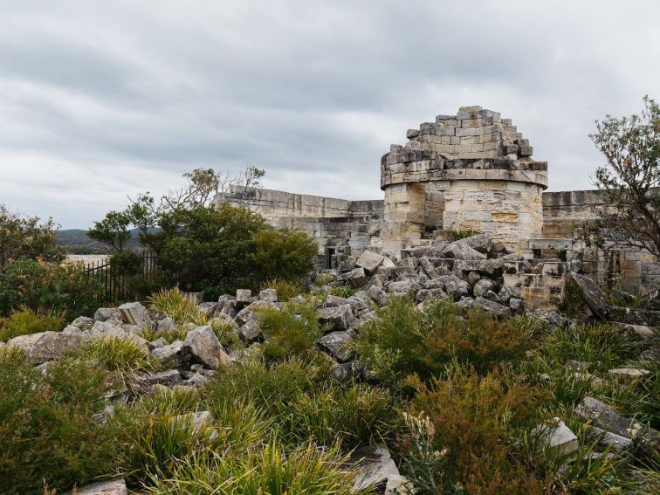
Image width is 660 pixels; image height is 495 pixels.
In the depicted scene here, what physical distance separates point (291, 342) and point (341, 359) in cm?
69

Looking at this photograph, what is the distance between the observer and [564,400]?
506cm

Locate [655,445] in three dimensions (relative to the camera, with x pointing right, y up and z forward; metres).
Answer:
(2.81, -1.71, 4.27)

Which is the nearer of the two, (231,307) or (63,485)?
(63,485)

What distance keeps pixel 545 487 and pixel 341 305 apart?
4.96 meters

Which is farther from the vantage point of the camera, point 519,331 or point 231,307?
point 231,307

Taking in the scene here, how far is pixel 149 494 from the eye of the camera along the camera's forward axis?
350cm

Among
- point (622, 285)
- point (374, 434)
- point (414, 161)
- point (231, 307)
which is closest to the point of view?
point (374, 434)

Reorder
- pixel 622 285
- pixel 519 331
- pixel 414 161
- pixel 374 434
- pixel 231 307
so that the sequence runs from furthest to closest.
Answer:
pixel 414 161 → pixel 622 285 → pixel 231 307 → pixel 519 331 → pixel 374 434

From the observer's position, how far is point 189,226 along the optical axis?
457 inches

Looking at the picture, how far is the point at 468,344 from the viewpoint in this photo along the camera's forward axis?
511 cm

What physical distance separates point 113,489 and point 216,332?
3.93 m

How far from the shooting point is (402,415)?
169 inches

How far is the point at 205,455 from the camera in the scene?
3697 mm

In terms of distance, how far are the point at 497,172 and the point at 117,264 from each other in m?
9.66

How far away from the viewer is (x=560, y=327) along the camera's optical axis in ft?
23.9

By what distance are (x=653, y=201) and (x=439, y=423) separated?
6881mm

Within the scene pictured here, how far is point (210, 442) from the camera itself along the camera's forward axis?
3.97 m

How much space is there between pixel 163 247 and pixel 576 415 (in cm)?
927

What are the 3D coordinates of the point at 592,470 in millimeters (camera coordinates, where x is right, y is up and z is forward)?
(2035, -1727, 3836)

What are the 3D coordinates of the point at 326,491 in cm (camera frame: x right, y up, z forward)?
(-3, -167, 340)

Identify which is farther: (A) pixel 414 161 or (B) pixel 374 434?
(A) pixel 414 161

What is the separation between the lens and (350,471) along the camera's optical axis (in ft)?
12.3
